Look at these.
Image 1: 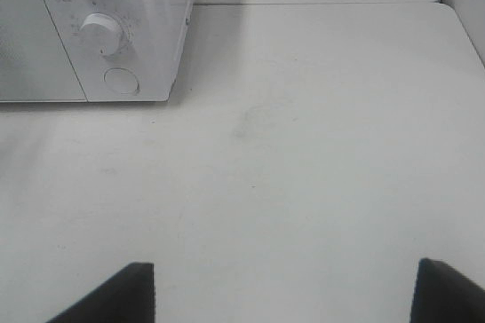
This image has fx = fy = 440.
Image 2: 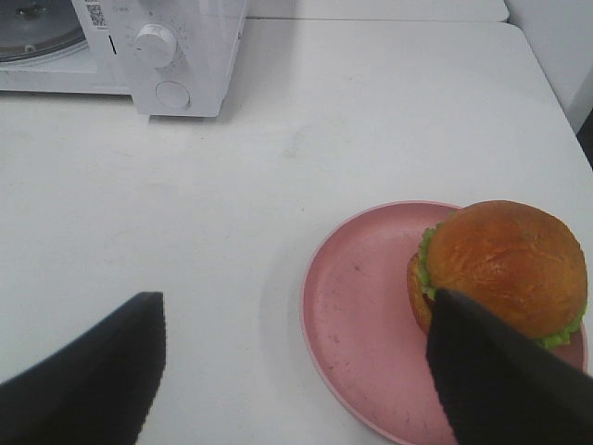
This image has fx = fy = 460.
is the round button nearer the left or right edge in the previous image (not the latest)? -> left
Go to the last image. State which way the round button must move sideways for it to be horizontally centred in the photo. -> right
